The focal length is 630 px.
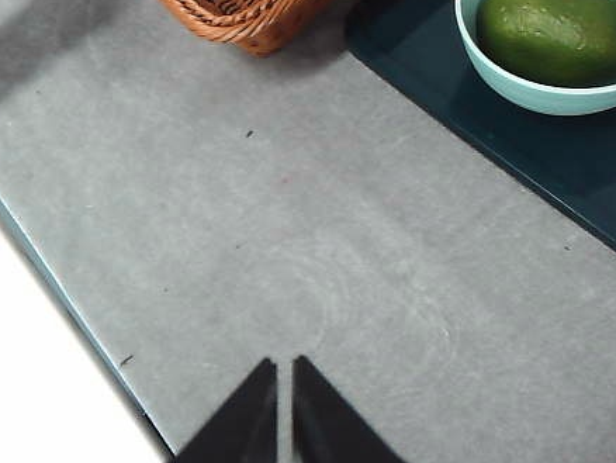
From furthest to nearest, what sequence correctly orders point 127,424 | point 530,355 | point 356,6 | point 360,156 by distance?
point 356,6 > point 360,156 > point 127,424 > point 530,355

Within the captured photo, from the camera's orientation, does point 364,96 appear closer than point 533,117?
No

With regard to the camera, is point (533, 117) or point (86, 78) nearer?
point (533, 117)

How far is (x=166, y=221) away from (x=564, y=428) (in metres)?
0.24

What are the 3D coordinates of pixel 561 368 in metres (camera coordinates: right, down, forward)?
(0.123, 0.066, 0.316)

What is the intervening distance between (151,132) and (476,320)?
0.779ft

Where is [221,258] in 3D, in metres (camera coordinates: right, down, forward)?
(-0.051, 0.016, 0.372)

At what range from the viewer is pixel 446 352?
32.9 cm

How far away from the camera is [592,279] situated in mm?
329

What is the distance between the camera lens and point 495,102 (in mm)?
373

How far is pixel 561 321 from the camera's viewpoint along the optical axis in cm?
32.4

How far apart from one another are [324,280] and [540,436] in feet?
0.43

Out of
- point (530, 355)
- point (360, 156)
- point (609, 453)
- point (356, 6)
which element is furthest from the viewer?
point (356, 6)

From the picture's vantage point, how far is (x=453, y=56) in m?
0.39

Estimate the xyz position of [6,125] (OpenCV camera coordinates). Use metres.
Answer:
(-0.215, -0.075, 0.445)

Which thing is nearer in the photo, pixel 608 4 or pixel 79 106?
pixel 608 4

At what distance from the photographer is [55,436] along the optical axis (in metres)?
0.35

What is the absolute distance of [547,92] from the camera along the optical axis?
30.8 cm

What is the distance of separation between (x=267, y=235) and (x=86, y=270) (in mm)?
117

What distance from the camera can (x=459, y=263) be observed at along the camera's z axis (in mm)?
345

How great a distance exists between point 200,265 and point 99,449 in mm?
115

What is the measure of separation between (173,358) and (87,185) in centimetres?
13.6

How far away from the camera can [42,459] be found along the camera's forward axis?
1.135 ft
